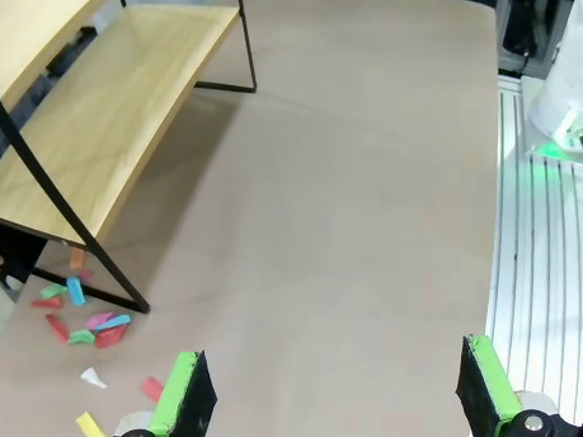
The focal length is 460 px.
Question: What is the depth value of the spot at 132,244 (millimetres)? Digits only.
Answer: 595

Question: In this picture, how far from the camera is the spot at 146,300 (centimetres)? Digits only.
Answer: 54.7

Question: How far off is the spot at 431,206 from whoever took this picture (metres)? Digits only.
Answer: 0.592

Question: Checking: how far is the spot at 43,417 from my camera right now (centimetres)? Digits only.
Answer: 46.7

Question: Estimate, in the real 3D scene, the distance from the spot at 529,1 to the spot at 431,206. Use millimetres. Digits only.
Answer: 2189

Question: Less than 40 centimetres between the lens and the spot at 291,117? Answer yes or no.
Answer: no

